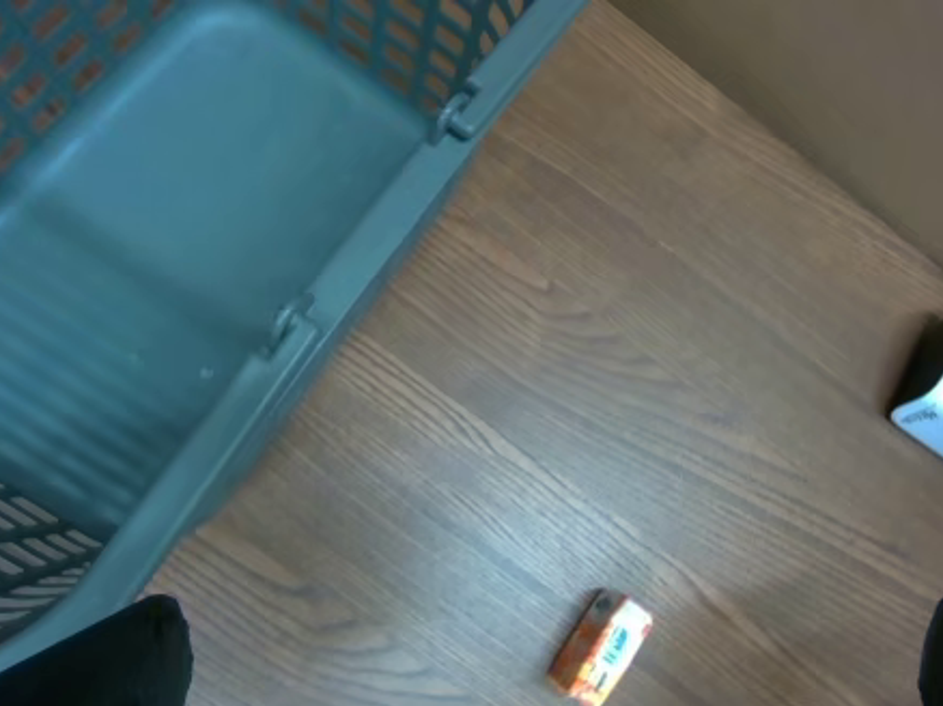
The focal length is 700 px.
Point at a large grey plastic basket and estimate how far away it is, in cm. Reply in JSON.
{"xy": [156, 173], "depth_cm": 48.9}
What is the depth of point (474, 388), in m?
0.526
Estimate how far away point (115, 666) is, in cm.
7.8
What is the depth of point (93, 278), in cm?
46.6
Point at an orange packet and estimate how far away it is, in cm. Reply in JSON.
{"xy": [606, 642], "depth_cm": 46.6}
